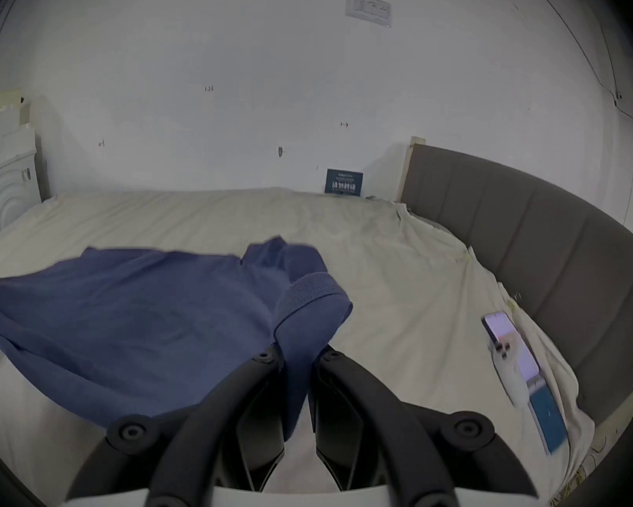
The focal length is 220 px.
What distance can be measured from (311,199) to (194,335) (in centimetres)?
71.4

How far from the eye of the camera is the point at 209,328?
267 millimetres

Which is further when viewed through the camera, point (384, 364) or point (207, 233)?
point (207, 233)

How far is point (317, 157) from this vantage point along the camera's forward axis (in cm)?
94.5

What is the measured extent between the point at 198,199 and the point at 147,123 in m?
0.525

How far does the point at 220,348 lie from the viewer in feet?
0.803

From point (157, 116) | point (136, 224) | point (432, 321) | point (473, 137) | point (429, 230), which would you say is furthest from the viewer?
point (473, 137)

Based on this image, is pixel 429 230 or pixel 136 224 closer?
pixel 136 224

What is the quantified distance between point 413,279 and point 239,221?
48.0cm

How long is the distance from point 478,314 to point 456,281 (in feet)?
0.329

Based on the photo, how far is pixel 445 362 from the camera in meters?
0.275

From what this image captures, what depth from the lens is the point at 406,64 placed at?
74.2cm

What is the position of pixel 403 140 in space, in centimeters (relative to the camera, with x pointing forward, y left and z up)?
(94.4, -43.4, 54.8)

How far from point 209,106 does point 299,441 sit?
1103mm

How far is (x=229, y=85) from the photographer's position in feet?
2.340

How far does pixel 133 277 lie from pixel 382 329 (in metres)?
0.445

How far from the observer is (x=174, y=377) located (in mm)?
196

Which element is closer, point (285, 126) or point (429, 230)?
point (429, 230)

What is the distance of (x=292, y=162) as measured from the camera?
0.940 m

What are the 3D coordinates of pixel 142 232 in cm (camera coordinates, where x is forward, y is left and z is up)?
(47.2, 46.6, 5.3)

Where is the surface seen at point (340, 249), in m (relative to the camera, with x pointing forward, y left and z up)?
(0.526, -0.057, 0.009)

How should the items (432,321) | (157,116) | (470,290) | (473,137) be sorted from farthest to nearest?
(473,137)
(157,116)
(470,290)
(432,321)

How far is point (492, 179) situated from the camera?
0.467m
